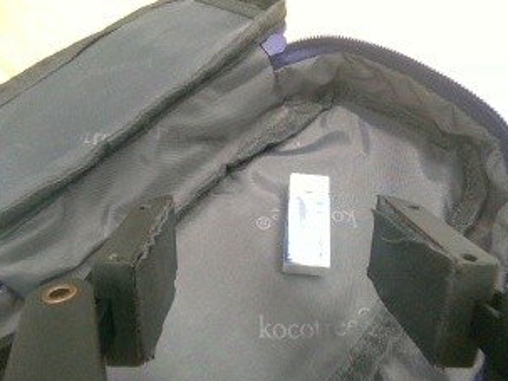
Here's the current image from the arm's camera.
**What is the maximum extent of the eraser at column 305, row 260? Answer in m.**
0.043 metres

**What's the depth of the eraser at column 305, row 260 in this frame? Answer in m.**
0.141 metres

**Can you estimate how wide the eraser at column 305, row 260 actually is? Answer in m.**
0.017 metres

